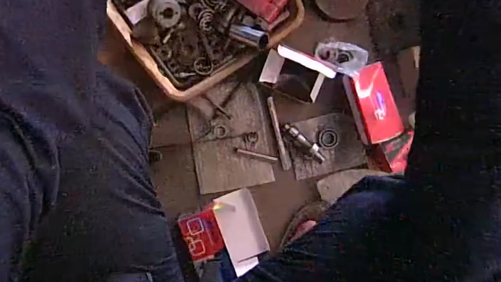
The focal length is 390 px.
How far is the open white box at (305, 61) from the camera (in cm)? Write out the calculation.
Opposite edges: (268, 52), (334, 77)
True size ≈ 11.5 cm
Size in the image = √((334 - 268)² + (77 - 52)²) = 71 px
Distance = focal length · true size / size in the image = 390 · 11.5 / 71 = 63.2 cm
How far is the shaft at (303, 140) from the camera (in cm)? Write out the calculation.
Opposite edges: (282, 125), (325, 159)
True size ≈ 9.7 cm
Size in the image = √((325 - 282)² + (159 - 125)²) = 55 px
Distance = focal length · true size / size in the image = 390 · 9.7 / 55 = 68.8 cm
